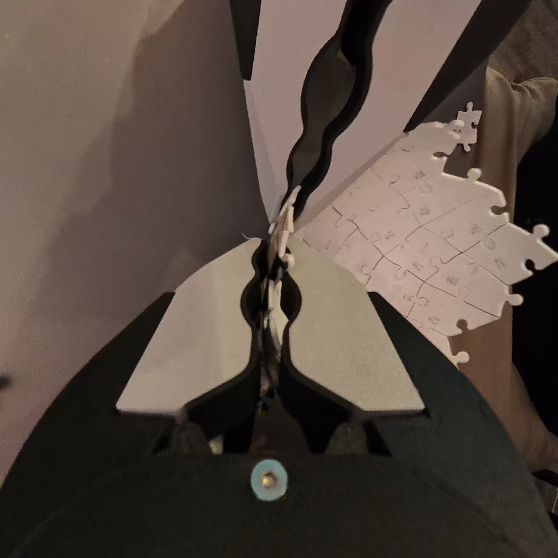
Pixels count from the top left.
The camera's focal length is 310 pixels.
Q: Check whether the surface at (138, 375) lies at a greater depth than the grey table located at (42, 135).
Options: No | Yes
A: No
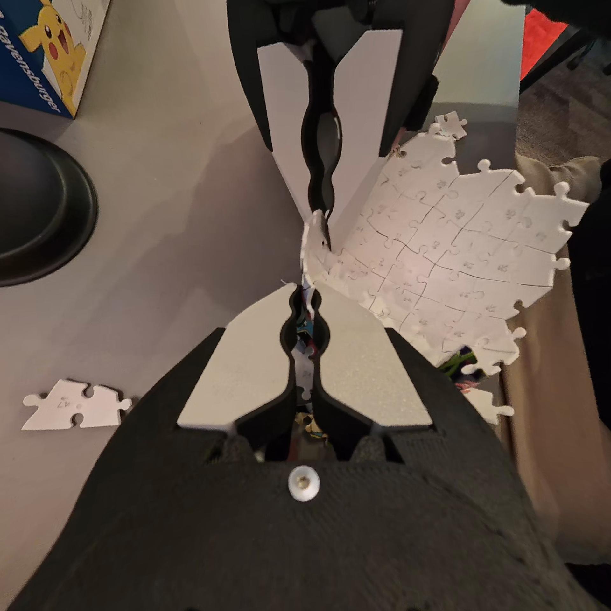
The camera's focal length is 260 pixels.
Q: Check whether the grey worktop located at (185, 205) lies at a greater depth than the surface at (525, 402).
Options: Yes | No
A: No
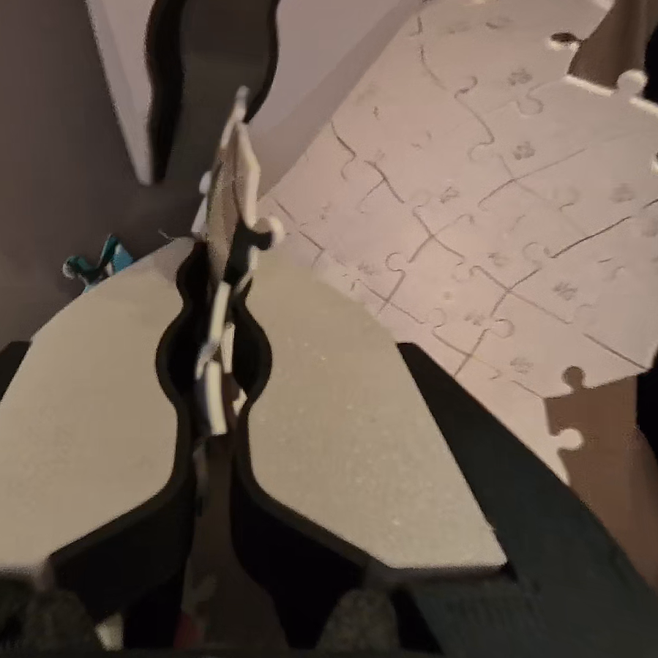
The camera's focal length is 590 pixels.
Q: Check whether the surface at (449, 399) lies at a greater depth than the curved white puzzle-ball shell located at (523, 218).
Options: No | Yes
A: No
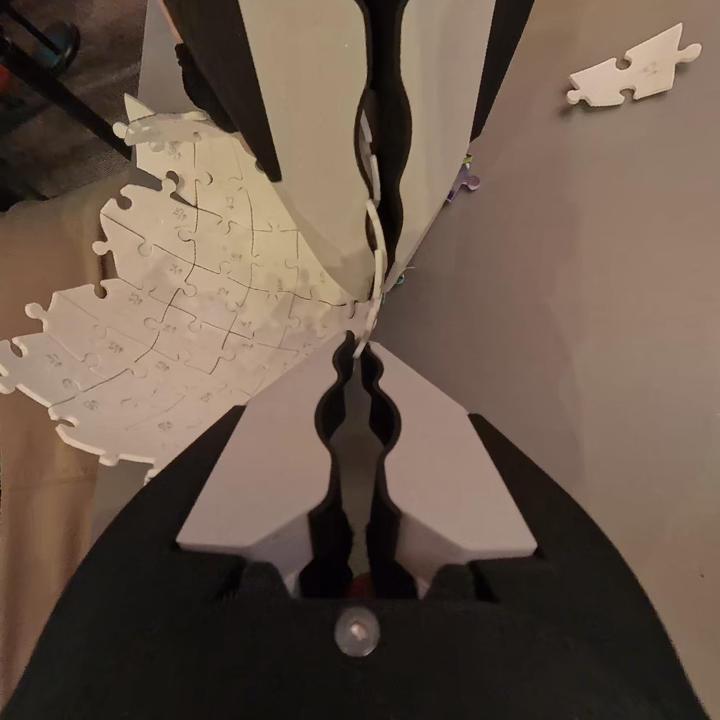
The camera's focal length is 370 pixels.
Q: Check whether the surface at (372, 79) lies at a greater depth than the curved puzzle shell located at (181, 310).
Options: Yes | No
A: No
